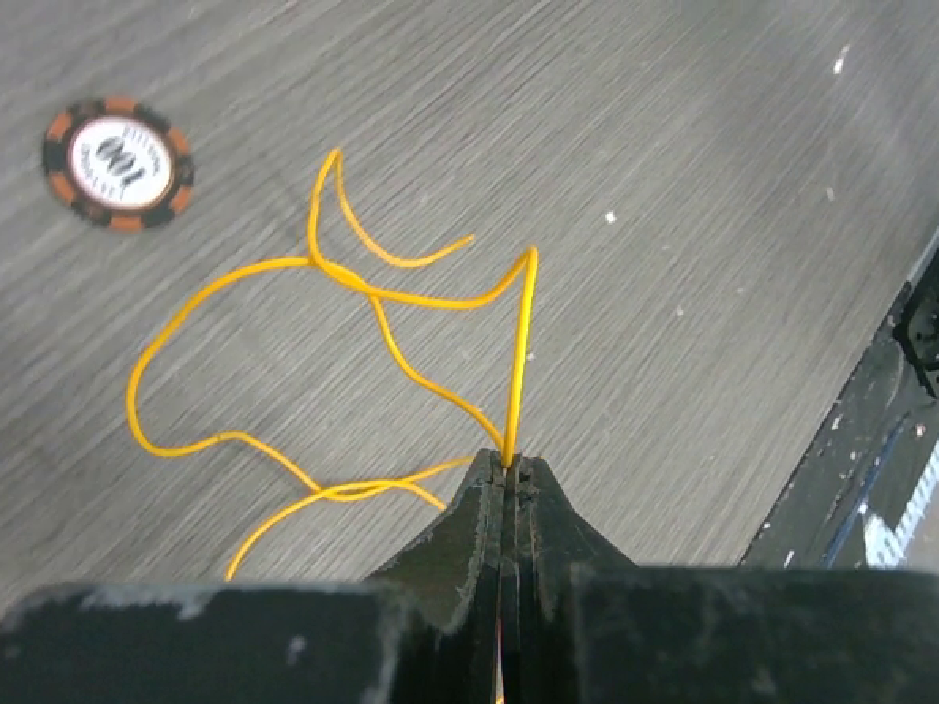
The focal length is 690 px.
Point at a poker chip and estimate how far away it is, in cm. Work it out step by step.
Pixel: (119, 166)
Edges: (118, 98), (118, 230)
Apparent span = 230 - 98 = 132 px
Physical span ≈ 4.0 cm
Distance = focal length × physical span / apparent span = 690 × 4.0 / 132 = 20.9 cm
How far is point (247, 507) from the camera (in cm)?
22.9
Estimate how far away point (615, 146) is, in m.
0.33
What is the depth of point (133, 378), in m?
0.21
